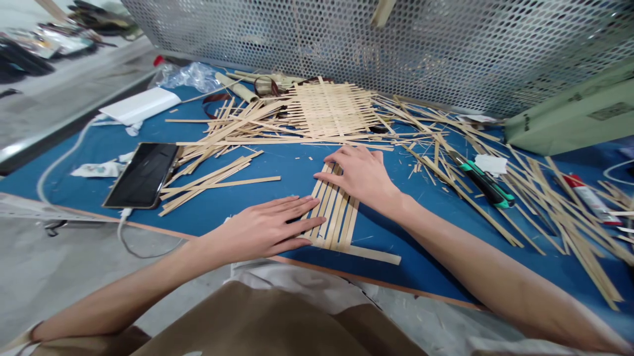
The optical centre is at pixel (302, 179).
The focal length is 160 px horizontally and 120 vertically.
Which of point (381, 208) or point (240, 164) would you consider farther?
point (240, 164)

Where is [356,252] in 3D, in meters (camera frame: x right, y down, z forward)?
(0.083, 0.151, 0.242)

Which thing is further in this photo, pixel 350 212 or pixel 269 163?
pixel 269 163

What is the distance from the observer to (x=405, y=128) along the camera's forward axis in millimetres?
405

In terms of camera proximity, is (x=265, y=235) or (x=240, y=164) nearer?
(x=265, y=235)

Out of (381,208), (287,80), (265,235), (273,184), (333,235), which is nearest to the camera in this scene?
(265,235)

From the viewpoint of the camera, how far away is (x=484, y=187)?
318 millimetres

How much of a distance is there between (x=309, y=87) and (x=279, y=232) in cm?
42.7

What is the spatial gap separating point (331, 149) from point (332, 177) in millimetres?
110

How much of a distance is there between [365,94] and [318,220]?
1.367 ft

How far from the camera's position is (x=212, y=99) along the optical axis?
377 mm

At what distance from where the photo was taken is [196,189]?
0.907ft

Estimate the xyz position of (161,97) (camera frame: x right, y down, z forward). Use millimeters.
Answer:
(-329, -252, 364)

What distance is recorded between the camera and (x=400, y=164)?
1.132 feet

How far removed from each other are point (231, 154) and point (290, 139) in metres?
0.133

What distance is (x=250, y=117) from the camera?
13.94 inches

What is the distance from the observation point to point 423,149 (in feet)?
1.213

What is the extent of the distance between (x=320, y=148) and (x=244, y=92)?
266 millimetres

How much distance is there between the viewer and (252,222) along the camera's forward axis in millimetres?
206

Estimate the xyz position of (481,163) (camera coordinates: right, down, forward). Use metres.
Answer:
(0.406, -0.047, 0.356)

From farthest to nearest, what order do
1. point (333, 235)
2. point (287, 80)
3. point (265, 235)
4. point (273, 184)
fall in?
point (287, 80) → point (273, 184) → point (333, 235) → point (265, 235)

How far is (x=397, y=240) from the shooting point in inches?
10.12

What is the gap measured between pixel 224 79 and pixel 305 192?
45.0 centimetres
